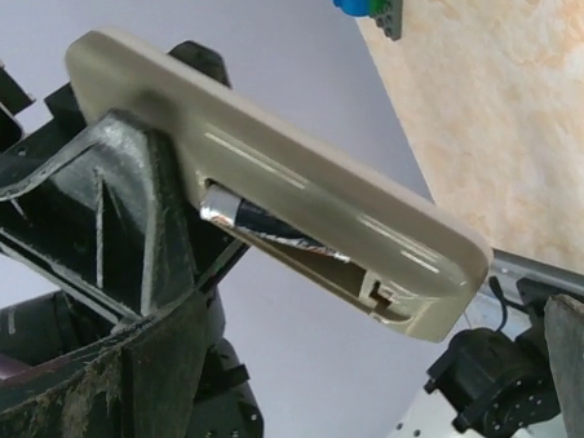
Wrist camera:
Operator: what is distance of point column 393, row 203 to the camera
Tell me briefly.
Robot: Looks like 13.7 cm.
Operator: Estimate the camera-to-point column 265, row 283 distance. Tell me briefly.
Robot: I'd estimate 72.4 cm.
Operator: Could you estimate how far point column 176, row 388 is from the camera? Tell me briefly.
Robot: That's 13.0 cm.
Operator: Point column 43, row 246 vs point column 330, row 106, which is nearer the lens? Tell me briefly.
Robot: Point column 43, row 246 is the nearer one.
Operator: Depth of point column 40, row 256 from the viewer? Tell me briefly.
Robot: The depth is 21.7 cm.
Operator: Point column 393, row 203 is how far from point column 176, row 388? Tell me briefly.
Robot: Straight line: 6.6 cm.
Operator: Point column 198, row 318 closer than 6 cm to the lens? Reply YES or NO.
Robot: NO
